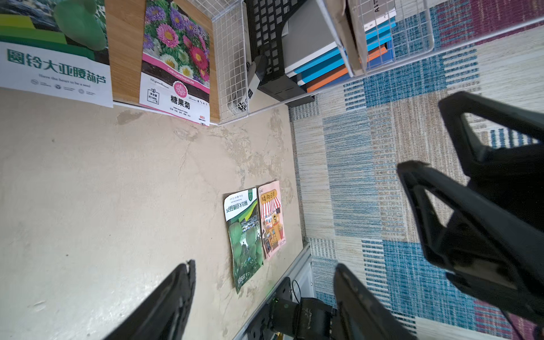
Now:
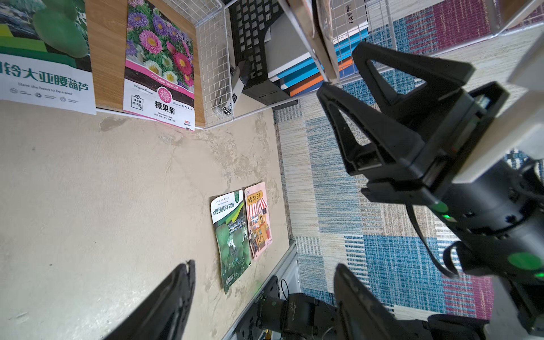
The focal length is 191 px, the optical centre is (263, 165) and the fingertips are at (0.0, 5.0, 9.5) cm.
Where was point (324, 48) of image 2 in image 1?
[351, 32]
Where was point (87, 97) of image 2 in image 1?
[105, 90]
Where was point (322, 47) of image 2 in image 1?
[348, 31]
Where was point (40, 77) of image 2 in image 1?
[60, 69]
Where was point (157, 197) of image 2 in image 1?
[171, 192]
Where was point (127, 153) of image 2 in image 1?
[143, 147]
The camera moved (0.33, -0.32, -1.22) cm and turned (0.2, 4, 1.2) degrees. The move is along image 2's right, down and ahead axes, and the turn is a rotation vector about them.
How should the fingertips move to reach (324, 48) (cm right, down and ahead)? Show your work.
In image 1: (351, 32)
Lens distortion: small
Without the rotation = (351, 32) rotated by (-0.2, -4, -1.2) degrees = (332, 35)
Disparity in y = 35 − 48 = -13 px
Pixels from centre = 35 − 165 = -130 px
Depth = (focal length × move down − pixels from centre × move ahead) / disparity = (191 × (-0.32) − (-130) × (-1.22)) / (-13) = (-61.12 − 158.6) / (-13) = -219.72 / (-13) = 16.9 cm
Right of the camera ≈ 5.5 cm
Down from the camera ≈ -9.7 cm
Offset = (right, down, depth) − fingertips = (5.5, -9.7, 16.9) − (0.0, 5.0, 9.5) = (5.5, -14.7, 7.4) cm
If I closed now, would that point be between the fingertips? no
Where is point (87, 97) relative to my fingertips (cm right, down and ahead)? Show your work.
In image 1: (105, 90)
Lens distortion: small
Without the rotation = (105, 90) rotated by (-0.2, -4, -1.2) degrees = (80, 90)
Disparity in x = 80 − 87 = -7 px, too small to triangulate
Depth by eye ≈ 21.2 cm
Right of the camera ≈ -19.6 cm
Down from the camera ≈ -7.1 cm
Offset = (right, down, depth) − fingertips = (-19.6, -7.1, 21.2) − (0.0, 5.0, 9.5) = (-19.6, -12.1, 11.7) cm
If I closed now, would that point be between the fingertips? no
